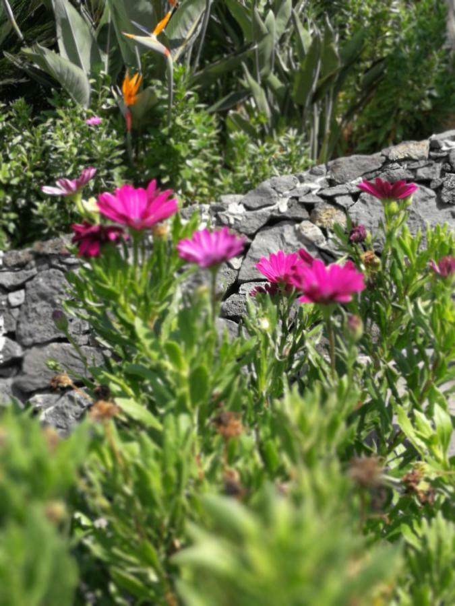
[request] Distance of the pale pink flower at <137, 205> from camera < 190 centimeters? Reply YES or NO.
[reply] YES
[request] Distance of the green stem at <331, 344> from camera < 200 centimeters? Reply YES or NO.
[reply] YES
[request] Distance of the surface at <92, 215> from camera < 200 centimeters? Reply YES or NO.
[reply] YES
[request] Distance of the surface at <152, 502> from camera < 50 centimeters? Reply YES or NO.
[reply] NO
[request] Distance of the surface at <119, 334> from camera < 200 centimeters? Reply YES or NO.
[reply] YES
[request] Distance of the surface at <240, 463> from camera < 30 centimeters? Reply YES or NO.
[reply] NO
